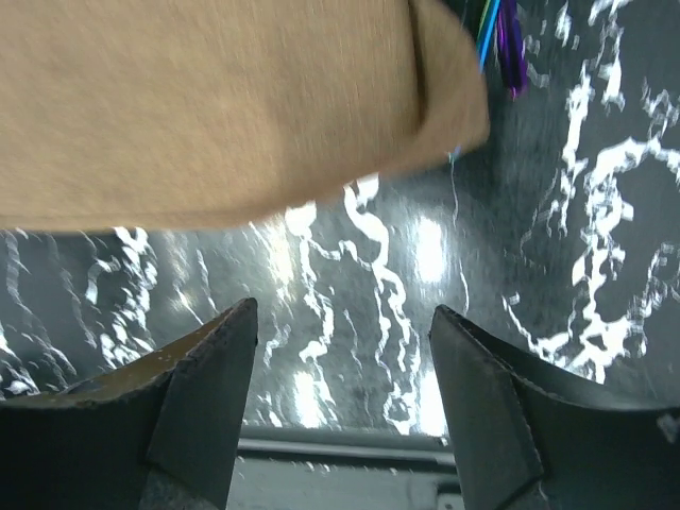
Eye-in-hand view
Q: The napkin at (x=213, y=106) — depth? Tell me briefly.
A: It's about 0.245 metres away.
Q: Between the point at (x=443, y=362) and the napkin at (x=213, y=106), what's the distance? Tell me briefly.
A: It's about 0.201 metres.
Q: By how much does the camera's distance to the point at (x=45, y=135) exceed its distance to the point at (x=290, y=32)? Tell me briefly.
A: Approximately 0.049 metres.
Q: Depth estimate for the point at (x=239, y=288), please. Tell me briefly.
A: I'd say 0.296 metres.
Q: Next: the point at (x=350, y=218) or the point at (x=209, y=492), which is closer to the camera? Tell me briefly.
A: Pretty sure it's the point at (x=209, y=492).
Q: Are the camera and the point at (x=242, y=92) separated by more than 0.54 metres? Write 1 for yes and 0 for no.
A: 0
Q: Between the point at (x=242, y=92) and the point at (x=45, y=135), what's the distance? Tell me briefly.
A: That's roughly 0.142 metres.
